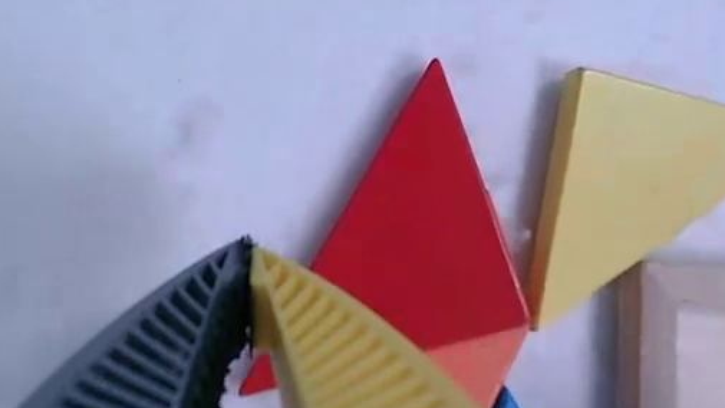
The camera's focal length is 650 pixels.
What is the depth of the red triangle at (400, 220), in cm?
15.1
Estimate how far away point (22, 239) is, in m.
0.149
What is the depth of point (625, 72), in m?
0.170
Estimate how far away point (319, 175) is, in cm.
15.8
